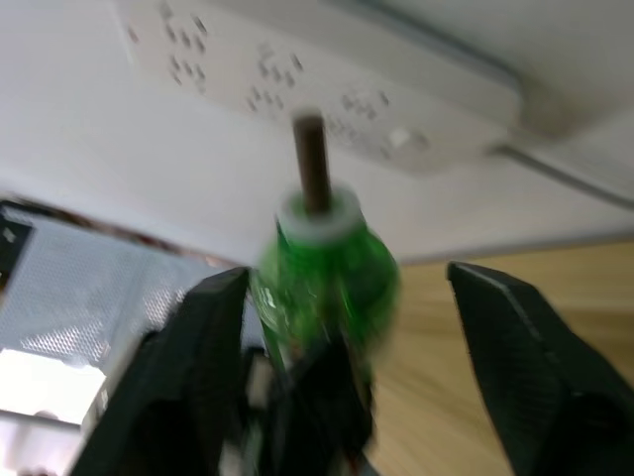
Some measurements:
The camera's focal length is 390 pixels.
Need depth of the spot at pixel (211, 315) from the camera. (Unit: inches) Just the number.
3.0
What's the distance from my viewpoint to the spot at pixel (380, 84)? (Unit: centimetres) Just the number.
17.0
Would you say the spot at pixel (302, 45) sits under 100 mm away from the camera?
No
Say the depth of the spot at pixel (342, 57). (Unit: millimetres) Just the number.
160
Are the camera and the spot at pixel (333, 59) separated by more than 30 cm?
No
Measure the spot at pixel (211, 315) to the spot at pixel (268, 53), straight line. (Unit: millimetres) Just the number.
128
